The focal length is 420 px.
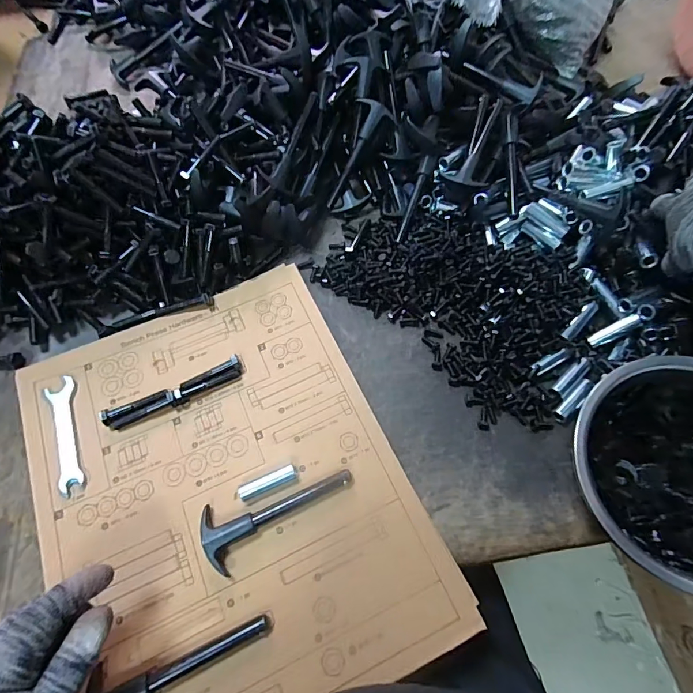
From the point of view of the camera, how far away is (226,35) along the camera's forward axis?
0.603 m

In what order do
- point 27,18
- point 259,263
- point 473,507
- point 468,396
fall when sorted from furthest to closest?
point 27,18 > point 259,263 > point 468,396 > point 473,507

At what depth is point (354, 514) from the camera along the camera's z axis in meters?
0.356

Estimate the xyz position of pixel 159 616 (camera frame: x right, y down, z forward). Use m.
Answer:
(-0.146, 0.211, 0.327)

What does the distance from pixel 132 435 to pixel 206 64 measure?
537 millimetres

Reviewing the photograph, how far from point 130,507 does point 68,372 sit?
0.153 m

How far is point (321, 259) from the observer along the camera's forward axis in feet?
1.623

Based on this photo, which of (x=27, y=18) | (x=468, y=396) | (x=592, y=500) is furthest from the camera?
(x=27, y=18)

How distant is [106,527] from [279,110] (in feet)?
1.567

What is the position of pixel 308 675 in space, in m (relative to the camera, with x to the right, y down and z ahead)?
(-0.028, 0.243, 0.309)

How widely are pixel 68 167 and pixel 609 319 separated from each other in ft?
1.830

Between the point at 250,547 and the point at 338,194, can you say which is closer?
the point at 250,547

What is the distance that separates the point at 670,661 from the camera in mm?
912

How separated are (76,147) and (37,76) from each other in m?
0.395

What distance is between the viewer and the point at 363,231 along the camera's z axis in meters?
0.503

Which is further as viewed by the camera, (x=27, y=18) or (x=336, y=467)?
(x=27, y=18)

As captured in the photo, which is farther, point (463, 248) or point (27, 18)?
point (27, 18)

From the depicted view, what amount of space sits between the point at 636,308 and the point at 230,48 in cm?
62.1

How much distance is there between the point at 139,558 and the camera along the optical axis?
34.5 cm

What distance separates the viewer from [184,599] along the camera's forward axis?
33.2 cm

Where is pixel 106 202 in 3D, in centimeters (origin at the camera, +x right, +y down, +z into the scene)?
(-24.5, -14.7, 42.7)

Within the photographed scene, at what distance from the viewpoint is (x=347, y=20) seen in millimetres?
535

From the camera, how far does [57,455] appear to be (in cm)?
38.1
